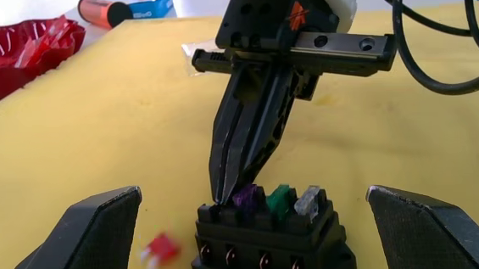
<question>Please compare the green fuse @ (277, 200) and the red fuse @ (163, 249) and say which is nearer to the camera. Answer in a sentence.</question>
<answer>Of the two, the green fuse @ (277, 200) and the red fuse @ (163, 249), the one nearest the camera is the green fuse.</answer>
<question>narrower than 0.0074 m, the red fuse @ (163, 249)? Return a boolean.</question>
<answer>false</answer>
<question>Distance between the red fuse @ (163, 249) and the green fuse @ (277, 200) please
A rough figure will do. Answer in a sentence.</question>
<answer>As the crow flies, the red fuse @ (163, 249) to the green fuse @ (277, 200) is 0.07 m.</answer>
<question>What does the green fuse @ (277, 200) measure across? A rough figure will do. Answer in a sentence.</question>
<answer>In reality, the green fuse @ (277, 200) is 0.01 m wide.</answer>
